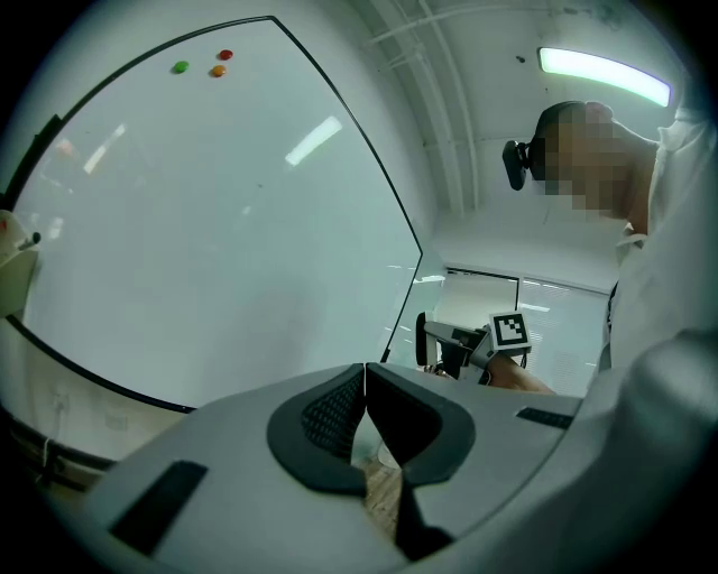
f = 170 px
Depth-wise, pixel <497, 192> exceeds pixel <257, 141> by 158 cm.
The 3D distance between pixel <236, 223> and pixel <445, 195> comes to 281 cm.
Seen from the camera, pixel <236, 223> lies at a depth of 26 cm.
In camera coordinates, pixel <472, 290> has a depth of 310 cm.
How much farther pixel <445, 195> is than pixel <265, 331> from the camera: 193 cm.
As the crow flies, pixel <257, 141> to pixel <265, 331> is 40 cm.
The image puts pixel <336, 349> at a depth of 52 cm.
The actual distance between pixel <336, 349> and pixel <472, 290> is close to 351 cm.
